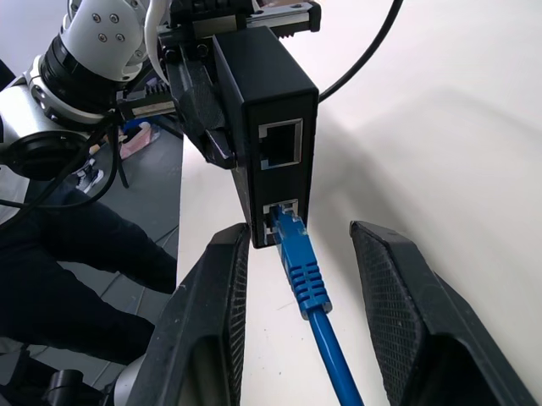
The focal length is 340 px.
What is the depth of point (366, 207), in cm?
23.0
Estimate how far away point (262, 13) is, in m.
0.145
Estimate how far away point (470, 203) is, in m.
0.199
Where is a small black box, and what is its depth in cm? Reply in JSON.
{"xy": [269, 127], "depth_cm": 9.2}
